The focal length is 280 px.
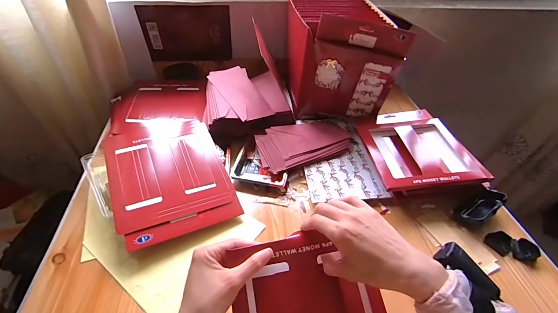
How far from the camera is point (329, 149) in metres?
0.625

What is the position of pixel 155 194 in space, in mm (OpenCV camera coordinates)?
(-219, 68, 491)

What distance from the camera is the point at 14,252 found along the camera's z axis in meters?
0.774

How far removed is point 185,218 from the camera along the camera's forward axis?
0.476 metres

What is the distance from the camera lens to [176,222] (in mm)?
468

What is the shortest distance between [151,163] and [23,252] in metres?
0.601

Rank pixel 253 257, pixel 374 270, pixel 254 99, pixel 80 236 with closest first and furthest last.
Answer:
pixel 374 270
pixel 253 257
pixel 80 236
pixel 254 99

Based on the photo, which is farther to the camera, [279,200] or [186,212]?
[279,200]

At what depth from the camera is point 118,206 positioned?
0.464 meters

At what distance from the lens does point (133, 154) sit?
0.545 m

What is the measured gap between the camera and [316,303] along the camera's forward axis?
0.355 m

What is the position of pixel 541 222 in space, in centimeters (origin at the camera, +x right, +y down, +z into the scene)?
(143.7, 36.1, 151.5)

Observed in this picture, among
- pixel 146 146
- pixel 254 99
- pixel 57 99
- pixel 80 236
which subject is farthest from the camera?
pixel 57 99

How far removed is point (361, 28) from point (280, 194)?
0.378 metres

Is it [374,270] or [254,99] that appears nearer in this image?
[374,270]

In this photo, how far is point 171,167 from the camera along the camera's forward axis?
539 mm

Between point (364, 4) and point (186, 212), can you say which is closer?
point (186, 212)

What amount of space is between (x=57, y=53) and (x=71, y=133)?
0.271 metres

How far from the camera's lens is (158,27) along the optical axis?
73.3 cm

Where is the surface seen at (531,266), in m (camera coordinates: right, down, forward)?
(0.430, 0.187, 0.471)

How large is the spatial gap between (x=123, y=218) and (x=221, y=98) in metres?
0.326

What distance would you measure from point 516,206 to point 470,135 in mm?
499

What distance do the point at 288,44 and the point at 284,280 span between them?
64.2 cm
